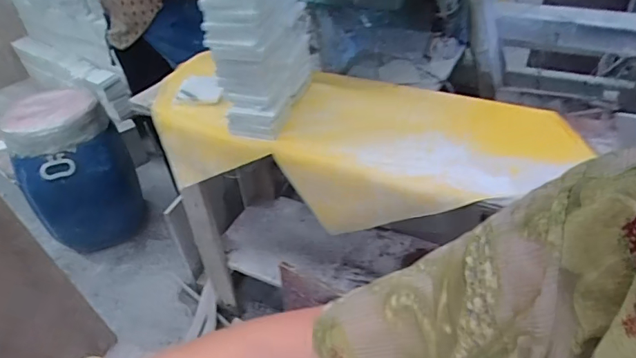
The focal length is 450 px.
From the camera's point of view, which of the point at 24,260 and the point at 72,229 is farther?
the point at 72,229

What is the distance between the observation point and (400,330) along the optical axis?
0.24 metres

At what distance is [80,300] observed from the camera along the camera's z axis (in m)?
1.12

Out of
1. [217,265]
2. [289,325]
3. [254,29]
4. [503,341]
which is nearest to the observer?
[503,341]

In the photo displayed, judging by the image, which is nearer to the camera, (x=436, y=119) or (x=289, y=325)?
(x=289, y=325)

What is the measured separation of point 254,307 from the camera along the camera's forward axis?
1529 mm

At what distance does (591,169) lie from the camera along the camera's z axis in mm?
200

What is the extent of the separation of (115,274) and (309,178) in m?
1.19

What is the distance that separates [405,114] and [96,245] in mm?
1316

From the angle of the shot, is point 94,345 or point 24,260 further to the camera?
point 94,345

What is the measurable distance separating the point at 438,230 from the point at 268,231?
50.5 cm

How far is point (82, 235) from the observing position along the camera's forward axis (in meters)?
1.62

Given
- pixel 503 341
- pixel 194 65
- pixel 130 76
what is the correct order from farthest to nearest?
pixel 130 76
pixel 194 65
pixel 503 341

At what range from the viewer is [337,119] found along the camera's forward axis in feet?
2.98

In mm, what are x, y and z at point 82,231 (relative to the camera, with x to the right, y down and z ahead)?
(-856, 193, 1607)

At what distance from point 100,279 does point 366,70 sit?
124.1cm

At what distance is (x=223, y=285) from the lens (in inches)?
54.63

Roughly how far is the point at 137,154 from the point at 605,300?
2.18m

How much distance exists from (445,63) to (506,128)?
1.485ft

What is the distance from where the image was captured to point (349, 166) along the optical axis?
838 millimetres

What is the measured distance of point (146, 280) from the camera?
1.62 metres

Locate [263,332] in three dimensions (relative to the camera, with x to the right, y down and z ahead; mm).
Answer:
(-38, 107, 312)

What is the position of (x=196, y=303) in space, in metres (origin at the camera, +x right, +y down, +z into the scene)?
(-0.422, 0.432, 1.538)
